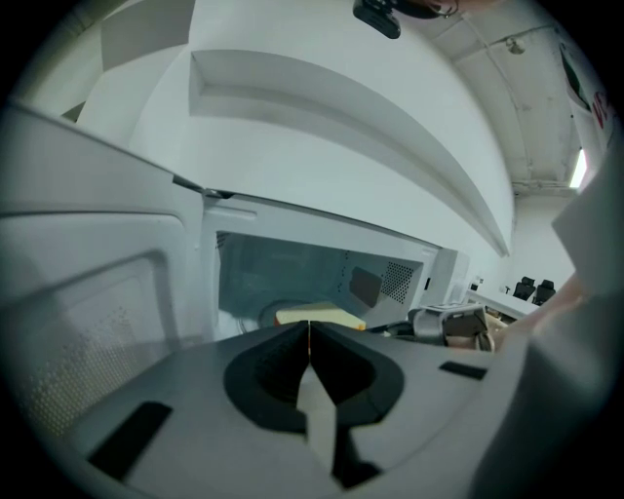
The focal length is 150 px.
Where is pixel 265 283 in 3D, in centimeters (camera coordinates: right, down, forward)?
(-12.4, 9.1, 38.6)

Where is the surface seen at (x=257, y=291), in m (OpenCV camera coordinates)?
(-0.140, 0.111, 0.365)

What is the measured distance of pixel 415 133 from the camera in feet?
1.397

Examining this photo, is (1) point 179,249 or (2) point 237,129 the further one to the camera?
(2) point 237,129

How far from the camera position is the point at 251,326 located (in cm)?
24.3

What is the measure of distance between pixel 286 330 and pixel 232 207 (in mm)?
103

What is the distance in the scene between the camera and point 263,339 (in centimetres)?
7.3

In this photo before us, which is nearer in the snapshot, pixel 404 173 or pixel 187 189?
pixel 187 189

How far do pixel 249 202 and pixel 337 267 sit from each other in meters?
0.372

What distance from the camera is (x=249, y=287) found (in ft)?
1.199

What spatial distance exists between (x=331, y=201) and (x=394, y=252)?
0.368 meters

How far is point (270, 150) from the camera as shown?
41.1 cm

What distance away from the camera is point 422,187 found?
2.025 ft

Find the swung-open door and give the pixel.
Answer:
[88,322]

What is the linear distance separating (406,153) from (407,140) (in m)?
0.068

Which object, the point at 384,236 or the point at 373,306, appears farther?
the point at 373,306

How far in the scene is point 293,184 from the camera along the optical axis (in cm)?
45.3

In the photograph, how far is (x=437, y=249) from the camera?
0.687 feet
